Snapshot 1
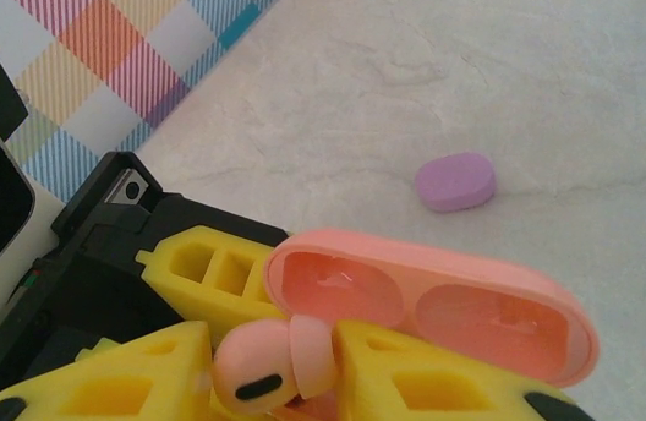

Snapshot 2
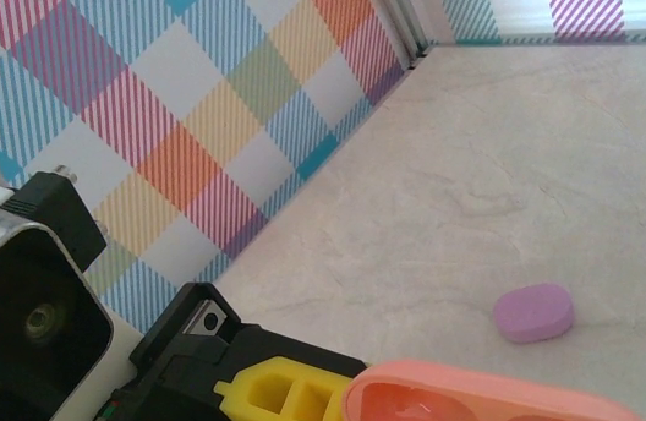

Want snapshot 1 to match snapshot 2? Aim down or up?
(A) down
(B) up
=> (B) up
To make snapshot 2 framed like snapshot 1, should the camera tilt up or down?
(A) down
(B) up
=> (A) down
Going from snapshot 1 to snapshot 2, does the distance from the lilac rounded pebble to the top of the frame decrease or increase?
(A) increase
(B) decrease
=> (A) increase
